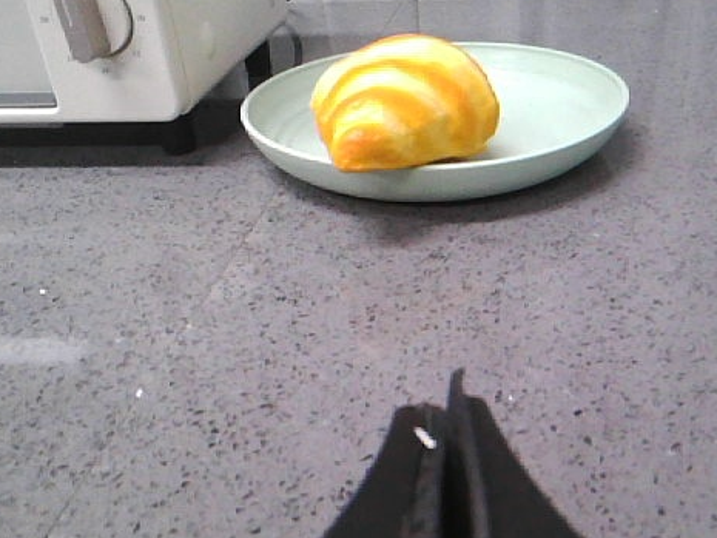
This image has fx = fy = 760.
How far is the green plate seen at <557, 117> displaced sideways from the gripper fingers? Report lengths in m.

Right 0.064 m

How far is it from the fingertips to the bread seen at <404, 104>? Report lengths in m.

About 0.203 m

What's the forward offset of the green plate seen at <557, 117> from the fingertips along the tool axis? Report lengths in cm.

About 31.0 cm

